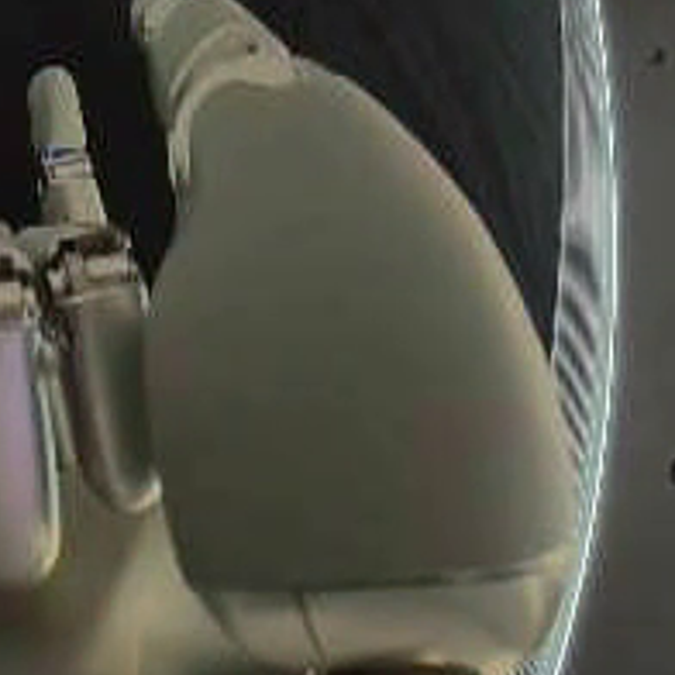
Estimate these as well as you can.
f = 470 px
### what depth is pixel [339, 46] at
About 2.8 feet.

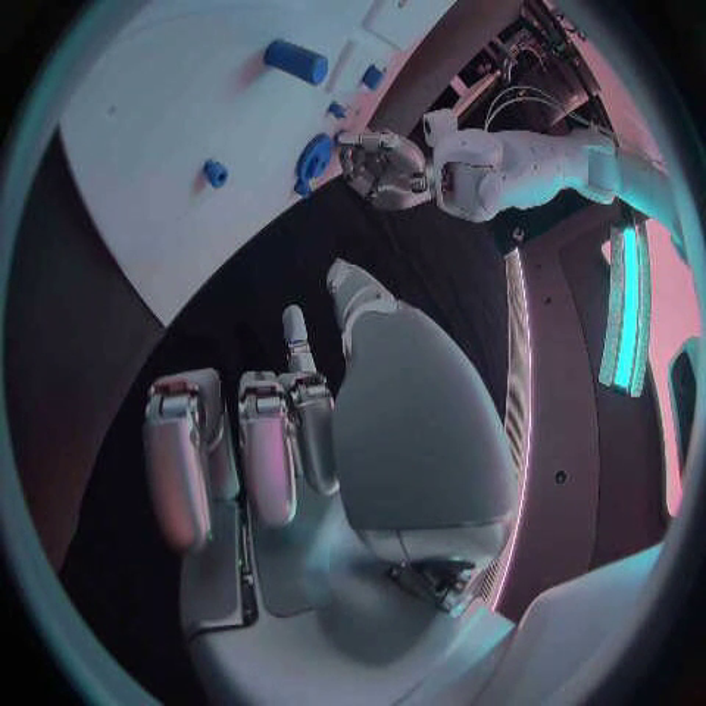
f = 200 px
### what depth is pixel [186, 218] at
About 0.3 feet.

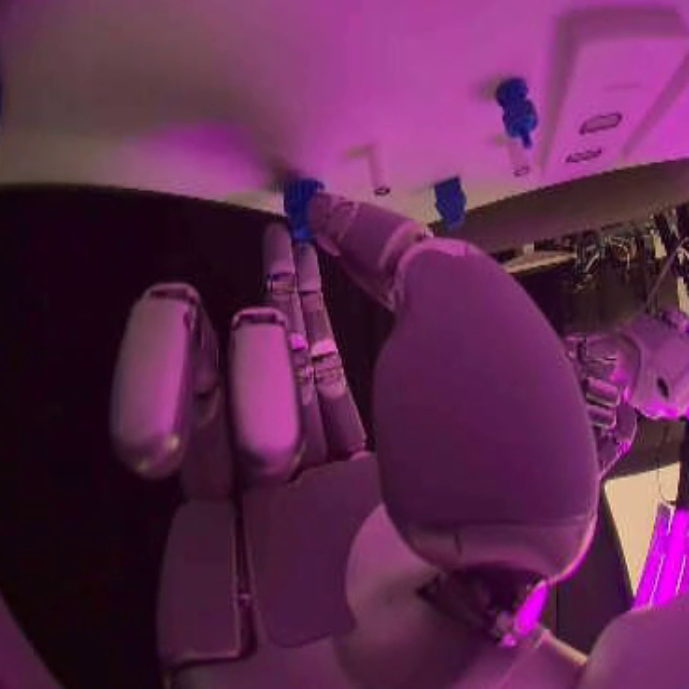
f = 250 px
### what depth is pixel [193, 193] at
About 0.3 feet.

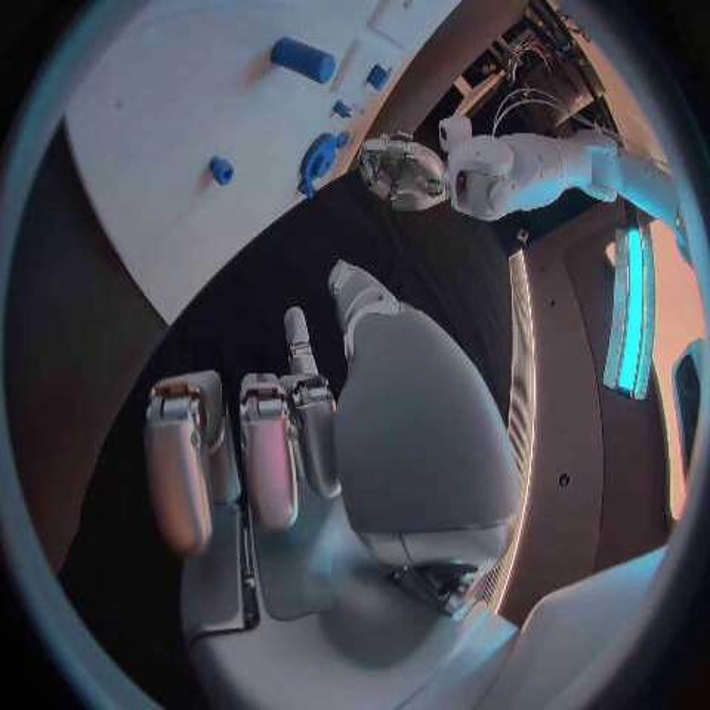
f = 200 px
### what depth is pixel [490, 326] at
About 4.2 feet.

